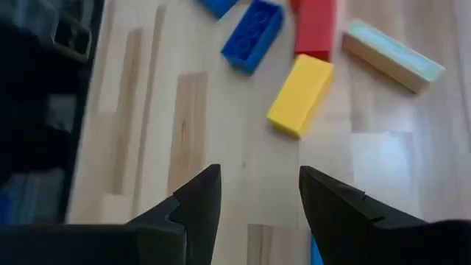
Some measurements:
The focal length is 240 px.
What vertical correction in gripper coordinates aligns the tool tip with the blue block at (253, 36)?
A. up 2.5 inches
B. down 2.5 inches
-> A.
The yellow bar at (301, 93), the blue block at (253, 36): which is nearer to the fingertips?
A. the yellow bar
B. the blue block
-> A.
